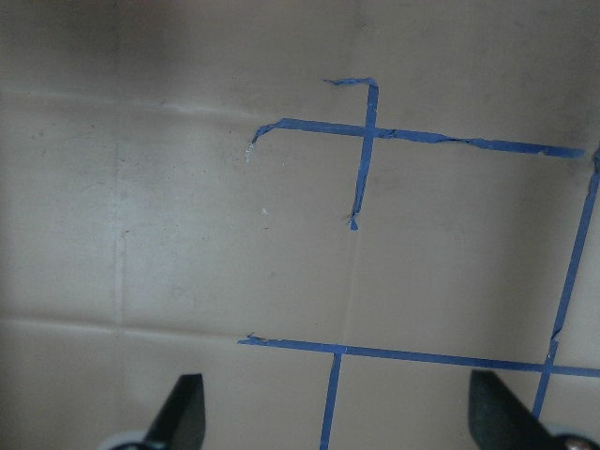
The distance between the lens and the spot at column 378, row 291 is forty-seven centimetres.
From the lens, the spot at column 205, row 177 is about forty-four centimetres away.
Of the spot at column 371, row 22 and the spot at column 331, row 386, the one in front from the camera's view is the spot at column 371, row 22.
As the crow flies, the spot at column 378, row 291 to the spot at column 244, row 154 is twenty centimetres.
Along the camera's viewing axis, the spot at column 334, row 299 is forty-seven centimetres out.
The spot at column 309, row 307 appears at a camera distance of forty-seven centimetres.
